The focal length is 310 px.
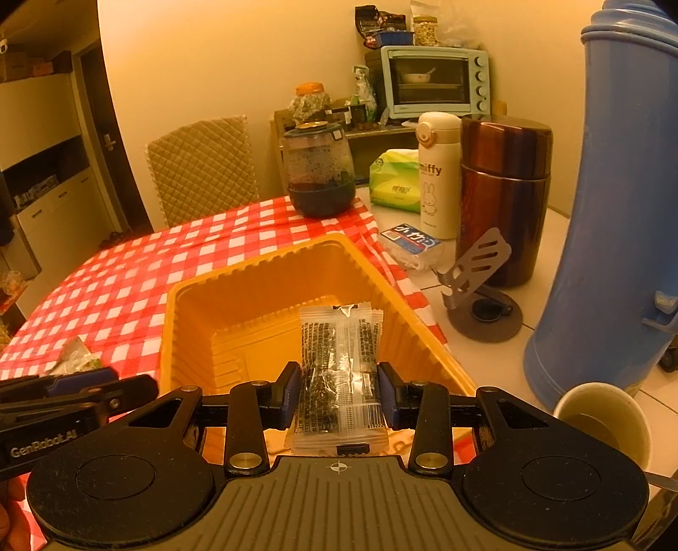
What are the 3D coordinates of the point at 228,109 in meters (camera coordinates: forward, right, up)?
(1.153, -0.475, 0.800)

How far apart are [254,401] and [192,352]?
23.5cm

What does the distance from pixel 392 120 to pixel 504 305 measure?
0.99 metres

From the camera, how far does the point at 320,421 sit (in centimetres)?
12.0

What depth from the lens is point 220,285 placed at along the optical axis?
33.7 cm

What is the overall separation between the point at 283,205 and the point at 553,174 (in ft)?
2.98

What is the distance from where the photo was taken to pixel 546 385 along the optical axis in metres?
0.22

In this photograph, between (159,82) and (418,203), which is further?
(159,82)

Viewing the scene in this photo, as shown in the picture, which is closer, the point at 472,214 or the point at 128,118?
the point at 472,214

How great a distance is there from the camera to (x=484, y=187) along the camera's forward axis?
0.30 m

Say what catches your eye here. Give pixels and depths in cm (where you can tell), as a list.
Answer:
- brown flask [504,191]: 28.7 cm
- orange tray [263,271]: 34.9 cm
- cup [602,420]
- blue thermos [627,212]

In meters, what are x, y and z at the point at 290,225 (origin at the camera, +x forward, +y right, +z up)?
(0.550, -0.084, 0.119)

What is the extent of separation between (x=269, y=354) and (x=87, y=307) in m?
0.41

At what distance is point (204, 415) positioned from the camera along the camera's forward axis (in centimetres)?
8.4

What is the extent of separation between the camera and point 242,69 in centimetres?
106.4

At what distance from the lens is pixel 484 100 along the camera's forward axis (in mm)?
996

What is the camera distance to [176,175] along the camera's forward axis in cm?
107.2
